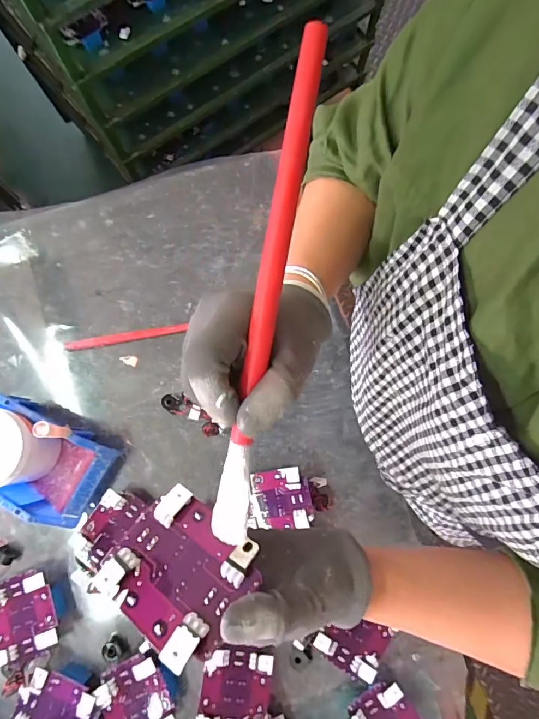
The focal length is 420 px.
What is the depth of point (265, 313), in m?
0.223
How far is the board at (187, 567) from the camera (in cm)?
27.4
